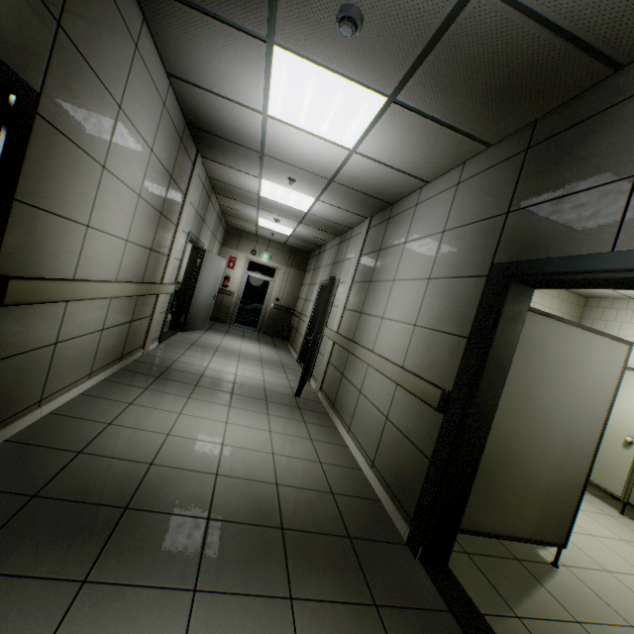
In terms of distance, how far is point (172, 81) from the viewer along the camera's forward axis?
3.21 meters

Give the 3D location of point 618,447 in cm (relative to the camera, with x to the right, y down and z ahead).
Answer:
(426, 184, 448)

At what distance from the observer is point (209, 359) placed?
19.6 feet

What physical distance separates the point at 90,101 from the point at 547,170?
3.11 meters

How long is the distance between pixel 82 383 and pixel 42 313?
4.05ft

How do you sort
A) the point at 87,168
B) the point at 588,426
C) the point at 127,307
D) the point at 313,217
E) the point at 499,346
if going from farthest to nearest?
the point at 313,217
the point at 127,307
the point at 588,426
the point at 87,168
the point at 499,346

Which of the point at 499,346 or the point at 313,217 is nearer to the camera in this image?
the point at 499,346

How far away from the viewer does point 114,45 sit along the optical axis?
222 centimetres

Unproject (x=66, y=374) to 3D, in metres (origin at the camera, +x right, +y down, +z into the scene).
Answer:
(-2.27, 0.53, 2.88)

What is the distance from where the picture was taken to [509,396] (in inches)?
94.6

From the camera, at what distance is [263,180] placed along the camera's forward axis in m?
5.33

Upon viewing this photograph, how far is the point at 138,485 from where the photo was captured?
2170mm

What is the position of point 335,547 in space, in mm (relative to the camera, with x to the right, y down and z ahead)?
(124, 1555, 2141)

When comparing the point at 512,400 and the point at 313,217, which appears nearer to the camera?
the point at 512,400

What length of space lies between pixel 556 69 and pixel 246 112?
273 centimetres

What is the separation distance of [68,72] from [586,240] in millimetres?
3121

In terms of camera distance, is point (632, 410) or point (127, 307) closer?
point (127, 307)

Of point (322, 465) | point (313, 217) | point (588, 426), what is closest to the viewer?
point (588, 426)

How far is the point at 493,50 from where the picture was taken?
6.21 feet

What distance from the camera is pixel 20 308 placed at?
2043 mm

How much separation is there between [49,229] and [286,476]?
2.60 m

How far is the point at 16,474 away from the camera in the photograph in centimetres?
197

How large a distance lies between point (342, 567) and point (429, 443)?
105 centimetres
